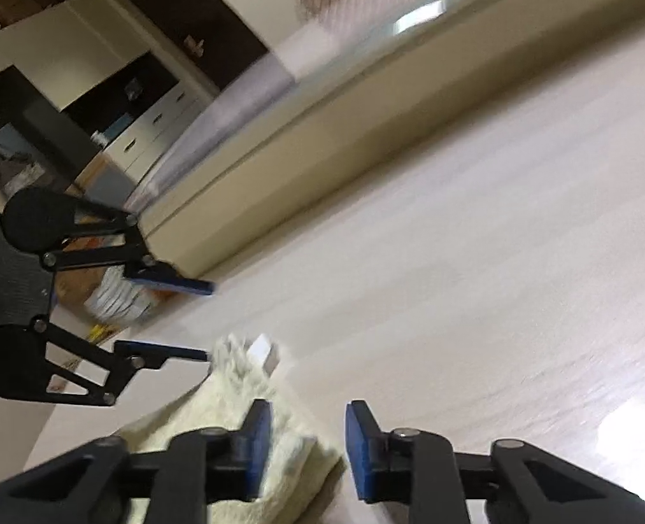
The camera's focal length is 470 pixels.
What distance is the point at [346, 384] from the camera at (mm)? No need to be exact. Just the number. 228
What distance is the point at [538, 239] from the camera at (mm)? No need to be exact. Just the number. 211
What distance is the point at [461, 349] from the camera at (mm)? No need to be exact. Just the number. 196
